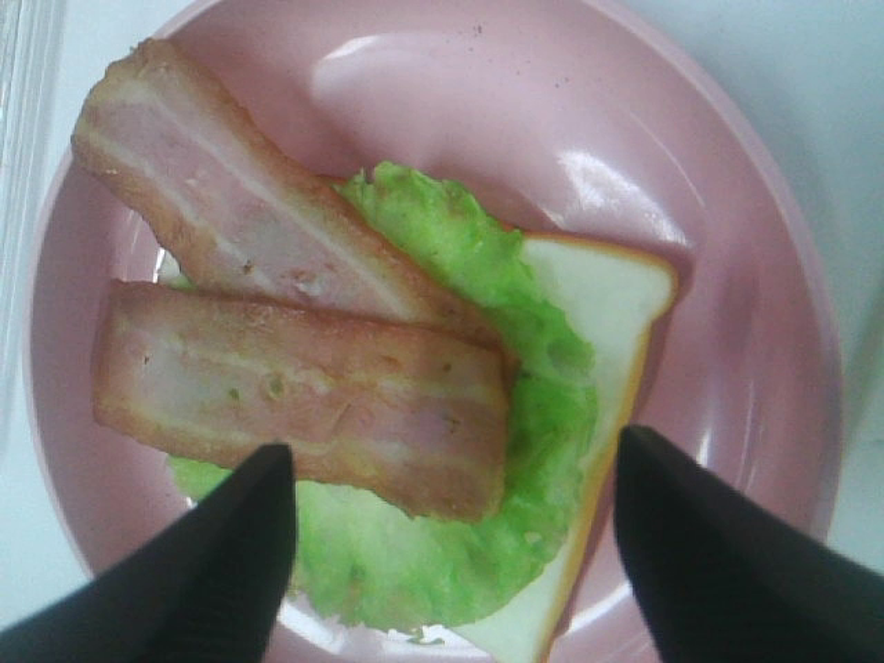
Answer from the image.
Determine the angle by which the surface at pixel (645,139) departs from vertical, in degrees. 53°
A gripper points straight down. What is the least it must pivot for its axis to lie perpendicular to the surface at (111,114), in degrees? 12°
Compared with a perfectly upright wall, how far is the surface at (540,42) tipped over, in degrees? 38°
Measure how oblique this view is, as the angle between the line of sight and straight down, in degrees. 20°
